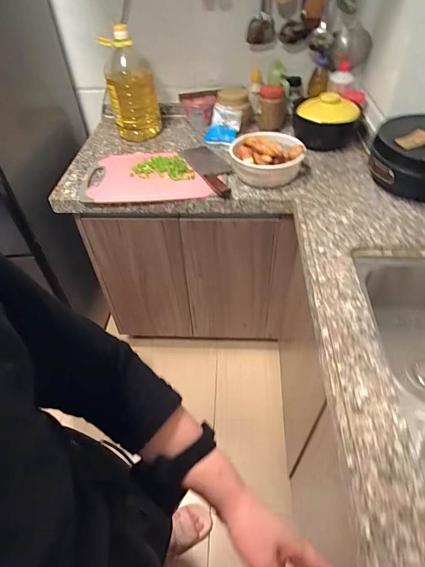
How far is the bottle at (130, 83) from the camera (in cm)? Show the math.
Endpoints: (118, 23), (141, 142)
True span ≈ 40.2 cm
Span in the image = √((141 - 118)² + (142 - 23)²) = 121 px
Focal length ≈ 350 px
Distance = focal length · true span / span in the image = 350 · 40.2 / 121 = 116.3 cm
